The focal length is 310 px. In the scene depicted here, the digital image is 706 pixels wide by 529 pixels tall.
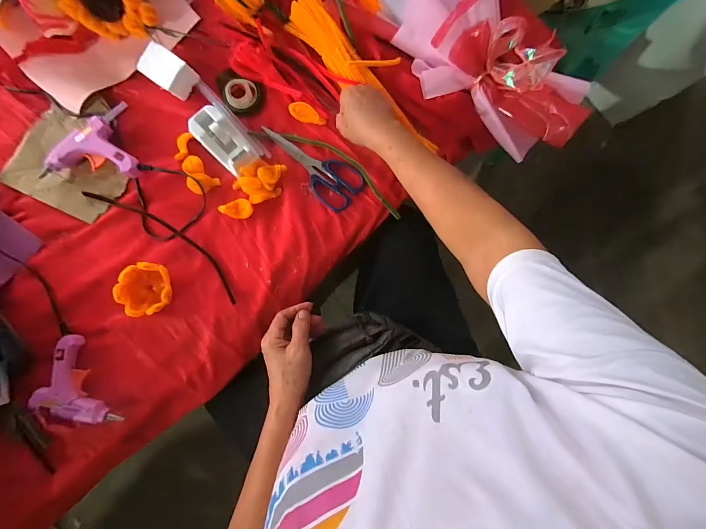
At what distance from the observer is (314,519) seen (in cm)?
24.1

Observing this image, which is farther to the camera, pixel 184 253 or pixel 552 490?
pixel 184 253

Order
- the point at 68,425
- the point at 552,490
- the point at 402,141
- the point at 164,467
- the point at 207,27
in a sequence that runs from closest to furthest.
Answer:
the point at 552,490
the point at 402,141
the point at 68,425
the point at 207,27
the point at 164,467

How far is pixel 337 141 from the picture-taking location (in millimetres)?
493

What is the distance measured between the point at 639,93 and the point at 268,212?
1157 mm

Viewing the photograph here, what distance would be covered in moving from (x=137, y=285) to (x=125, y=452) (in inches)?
10.49

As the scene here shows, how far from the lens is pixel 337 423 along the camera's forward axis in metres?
0.31

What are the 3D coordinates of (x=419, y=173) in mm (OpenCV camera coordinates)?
(81, -111, 381)

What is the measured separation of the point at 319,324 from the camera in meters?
0.43

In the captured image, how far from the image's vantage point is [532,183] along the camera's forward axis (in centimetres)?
128.0

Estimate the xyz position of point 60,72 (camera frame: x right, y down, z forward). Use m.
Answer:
(-0.437, -0.288, 0.465)

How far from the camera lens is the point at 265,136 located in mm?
480

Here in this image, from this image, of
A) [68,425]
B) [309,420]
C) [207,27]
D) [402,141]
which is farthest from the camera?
[207,27]

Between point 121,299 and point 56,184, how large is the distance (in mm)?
203

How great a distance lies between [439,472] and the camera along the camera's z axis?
0.717 feet

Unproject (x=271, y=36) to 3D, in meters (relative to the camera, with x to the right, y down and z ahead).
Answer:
(-0.127, -0.355, 0.485)

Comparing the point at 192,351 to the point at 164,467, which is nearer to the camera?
the point at 192,351

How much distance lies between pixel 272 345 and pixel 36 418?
346 mm

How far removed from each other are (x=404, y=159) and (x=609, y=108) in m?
1.06

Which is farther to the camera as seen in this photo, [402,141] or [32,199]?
[32,199]

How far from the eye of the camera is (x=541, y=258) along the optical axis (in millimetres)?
297

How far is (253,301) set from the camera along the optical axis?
0.47 metres

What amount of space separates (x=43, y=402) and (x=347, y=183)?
0.52m
